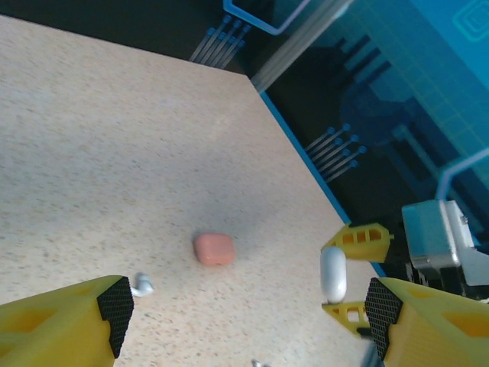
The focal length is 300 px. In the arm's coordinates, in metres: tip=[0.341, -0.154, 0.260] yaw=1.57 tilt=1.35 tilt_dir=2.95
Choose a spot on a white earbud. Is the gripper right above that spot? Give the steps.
White earbud: at (141, 285)
Where the gripper would land: below the picture
Offset right in the picture: about 0.050 m
Offset up in the picture: about 0.110 m
Picture right, in the arm's axes = (cos(yaw), sin(yaw)) = (cos(1.57), sin(1.57)) = (0.001, 1.000)
Picture up, in the arm's axes = (-sin(yaw), cos(yaw)) = (-1.000, 0.001)
Move = offset right * picture right + offset up * picture up = 0.050 * (0.001, 1.000) + 0.110 * (-1.000, 0.001) = (-0.110, 0.050) m
New position = tip + move = (0.341, -0.154) + (-0.110, 0.050) = (0.231, -0.104) m
Length of the move = sqrt((-0.110)^2 + 0.050^2) = 0.121 m
Lined up (within 0.02 m)? 0.121 >= 0.02, so no
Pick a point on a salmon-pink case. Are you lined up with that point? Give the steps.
Salmon-pink case: at (213, 248)
Where the gripper would land: below the picture
Offset right in the picture: about 0.128 m
Offset up in the picture: about 0.186 m
Picture right, in the arm's axes = (cos(yaw), sin(yaw)) = (cos(1.57), sin(1.57)) = (0.001, 1.000)
Picture up, in the arm's axes = (-sin(yaw), cos(yaw)) = (-1.000, 0.001)
Move = offset right * picture right + offset up * picture up = 0.128 * (0.001, 1.000) + 0.186 * (-1.000, 0.001) = (-0.186, 0.128) m
New position = tip + move = (0.341, -0.154) + (-0.186, 0.128) = (0.155, -0.026) m
Length of the move = sqrt((-0.186)^2 + 0.128^2) = 0.226 m
Lined up (within 0.02 m)? 0.226 >= 0.02, so no
